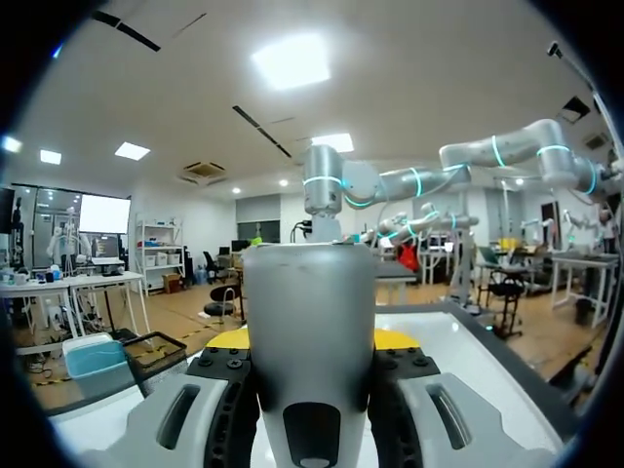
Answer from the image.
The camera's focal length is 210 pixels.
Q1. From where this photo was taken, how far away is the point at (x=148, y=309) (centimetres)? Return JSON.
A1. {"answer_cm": 228.1}

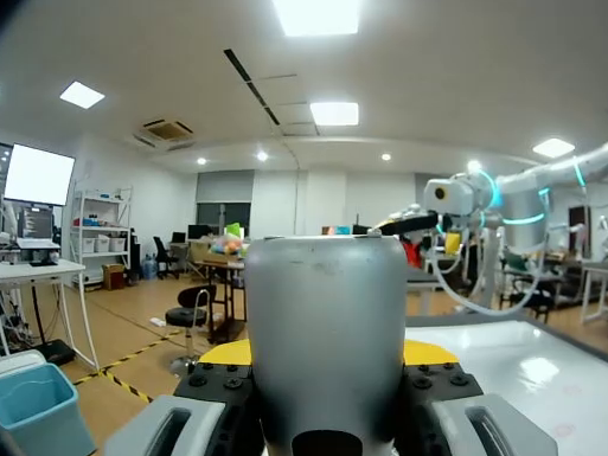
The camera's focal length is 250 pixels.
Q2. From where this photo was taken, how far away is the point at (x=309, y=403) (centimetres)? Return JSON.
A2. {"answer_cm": 6.4}

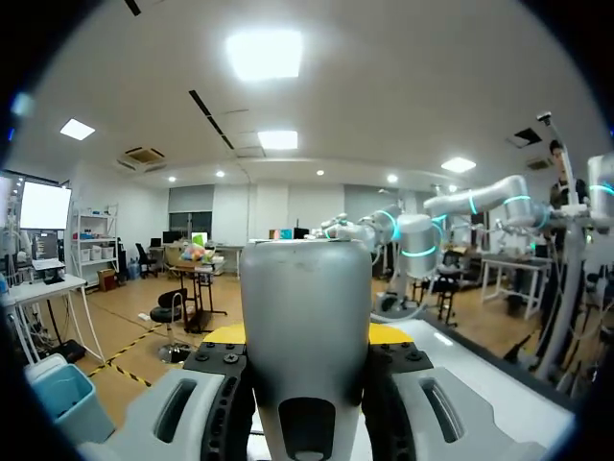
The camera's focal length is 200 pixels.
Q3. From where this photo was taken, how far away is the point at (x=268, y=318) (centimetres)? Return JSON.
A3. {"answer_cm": 6.7}

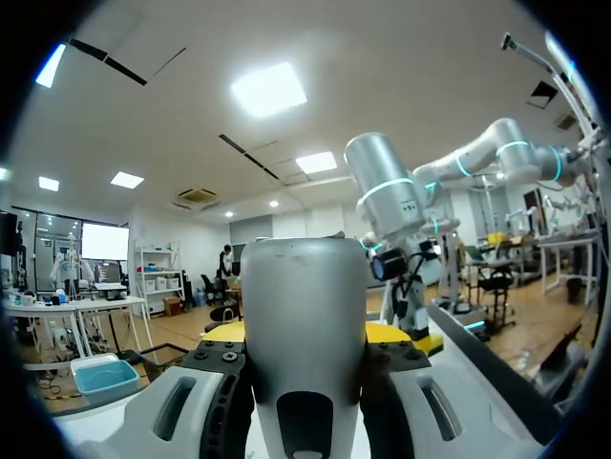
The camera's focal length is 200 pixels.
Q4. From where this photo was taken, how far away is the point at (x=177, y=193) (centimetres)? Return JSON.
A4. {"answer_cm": 349.5}

